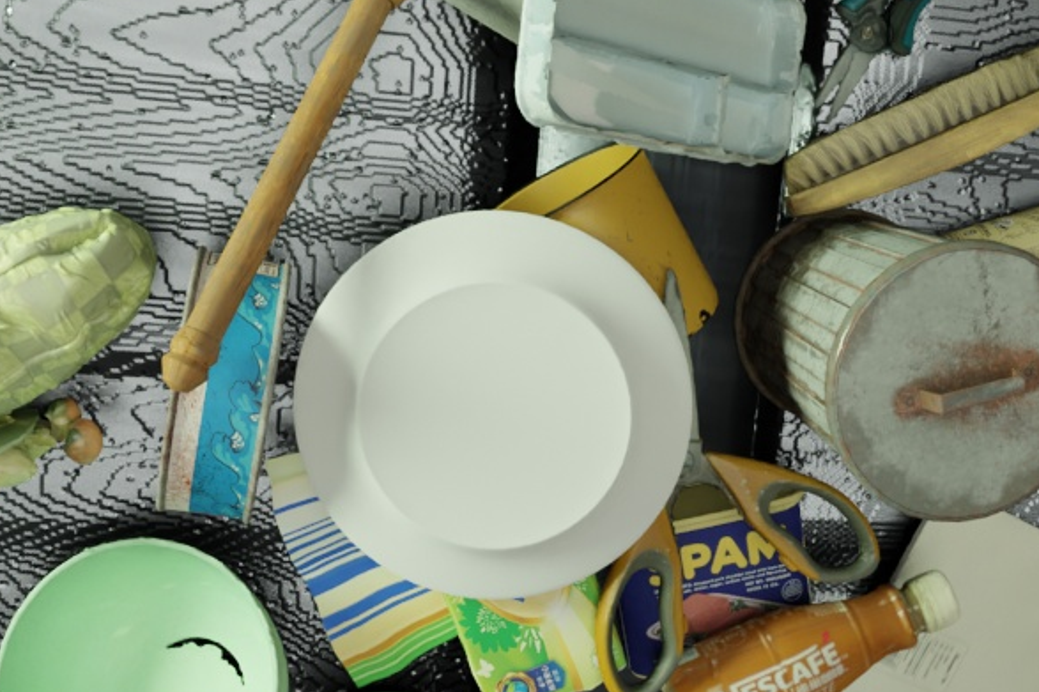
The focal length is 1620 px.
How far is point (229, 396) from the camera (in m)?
0.769
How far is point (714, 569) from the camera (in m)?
0.887
